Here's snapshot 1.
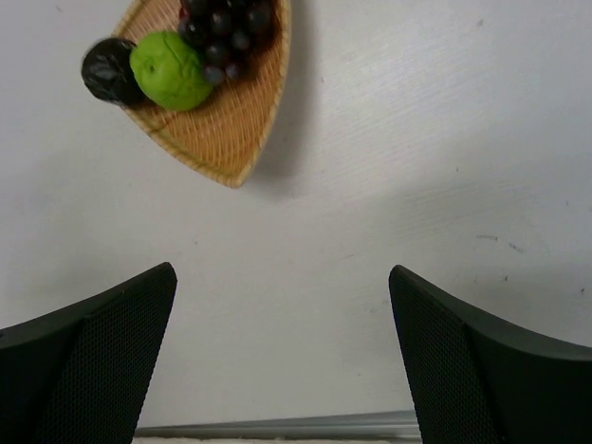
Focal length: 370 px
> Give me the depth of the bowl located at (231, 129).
0.345m
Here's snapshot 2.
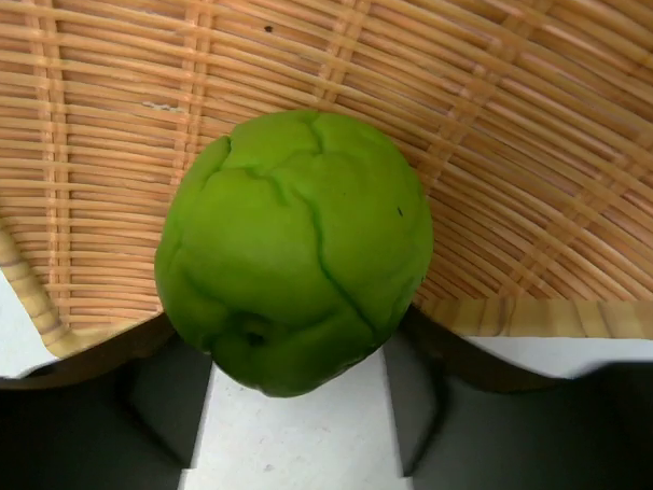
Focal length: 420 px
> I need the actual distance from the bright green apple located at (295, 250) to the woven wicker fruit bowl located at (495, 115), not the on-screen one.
0.073m
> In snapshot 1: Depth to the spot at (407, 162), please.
0.307m
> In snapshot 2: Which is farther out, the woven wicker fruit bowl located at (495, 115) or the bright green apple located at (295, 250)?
the woven wicker fruit bowl
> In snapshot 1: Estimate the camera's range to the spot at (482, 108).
0.279m
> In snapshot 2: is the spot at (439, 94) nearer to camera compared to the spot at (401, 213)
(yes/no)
no
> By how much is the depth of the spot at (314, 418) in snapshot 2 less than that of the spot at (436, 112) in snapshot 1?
0.098m
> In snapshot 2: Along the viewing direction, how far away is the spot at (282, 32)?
0.112m
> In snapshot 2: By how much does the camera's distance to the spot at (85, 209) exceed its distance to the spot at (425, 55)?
0.029m
